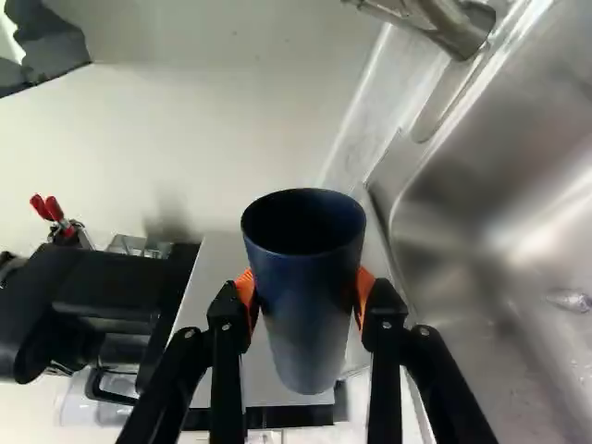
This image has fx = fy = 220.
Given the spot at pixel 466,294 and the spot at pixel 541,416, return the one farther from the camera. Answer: The spot at pixel 466,294
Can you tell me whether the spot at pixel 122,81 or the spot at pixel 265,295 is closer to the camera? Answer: The spot at pixel 265,295
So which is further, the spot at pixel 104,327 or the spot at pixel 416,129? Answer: The spot at pixel 104,327
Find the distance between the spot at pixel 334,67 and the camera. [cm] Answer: 36.3 cm
